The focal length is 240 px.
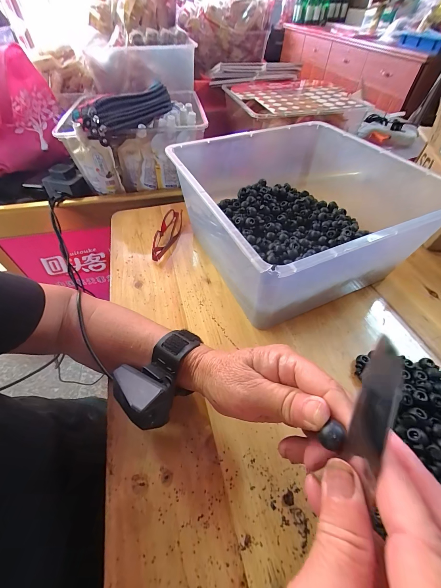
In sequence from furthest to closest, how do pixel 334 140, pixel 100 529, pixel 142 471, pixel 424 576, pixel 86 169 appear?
1. pixel 86 169
2. pixel 334 140
3. pixel 100 529
4. pixel 142 471
5. pixel 424 576

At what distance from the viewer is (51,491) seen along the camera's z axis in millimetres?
286

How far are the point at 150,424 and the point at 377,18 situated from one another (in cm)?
276.4

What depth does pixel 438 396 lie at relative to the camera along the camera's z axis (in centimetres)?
25.8

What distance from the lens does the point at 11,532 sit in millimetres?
253

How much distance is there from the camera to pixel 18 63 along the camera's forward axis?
52.0 cm

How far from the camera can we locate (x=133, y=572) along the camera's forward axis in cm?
19.4

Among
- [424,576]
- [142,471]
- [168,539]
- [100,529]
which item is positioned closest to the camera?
[424,576]

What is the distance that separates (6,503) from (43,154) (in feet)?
2.303

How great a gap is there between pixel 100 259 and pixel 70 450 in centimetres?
49.3

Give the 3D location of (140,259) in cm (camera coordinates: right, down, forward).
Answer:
(-14.0, -6.0, 42.4)

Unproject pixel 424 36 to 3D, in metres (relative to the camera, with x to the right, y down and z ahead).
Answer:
(1.033, -1.305, 1.235)

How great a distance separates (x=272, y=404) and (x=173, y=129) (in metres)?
0.527

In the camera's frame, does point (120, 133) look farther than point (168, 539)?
Yes

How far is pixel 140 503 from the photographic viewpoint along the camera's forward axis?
22.0 centimetres

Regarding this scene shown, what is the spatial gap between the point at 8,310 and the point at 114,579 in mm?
240

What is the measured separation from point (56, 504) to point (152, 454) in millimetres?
149

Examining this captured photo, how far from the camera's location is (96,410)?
0.415m

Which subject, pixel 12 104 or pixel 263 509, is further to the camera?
pixel 12 104

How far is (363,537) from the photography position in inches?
4.04

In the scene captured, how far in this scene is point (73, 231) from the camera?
606mm

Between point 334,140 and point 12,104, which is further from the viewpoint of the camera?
point 12,104

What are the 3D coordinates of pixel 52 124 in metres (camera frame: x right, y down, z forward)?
(-0.424, -0.428, 0.616)
